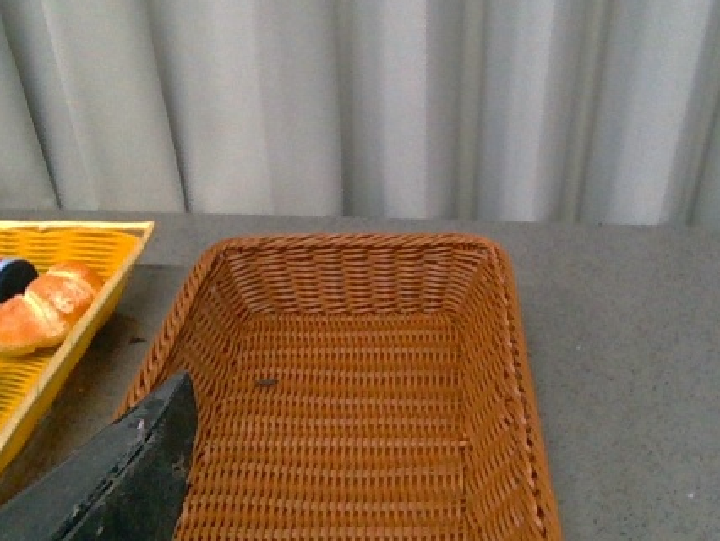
gripper pushed 10 cm where it points... still short of the basket near (372, 496)? yes
According to the camera on the gripper, do we move up or down to point at the basket near (372, 496)? Answer in a sentence. Going by the hand-eye camera, the hand must shift toward the basket near (372, 496) down.
side-to-side offset of the basket near (372, 496) from fingertips
Use cm. Answer in a sentence. I need to move sideways to line up with the basket near (372, 496), and the move is 3 cm left.
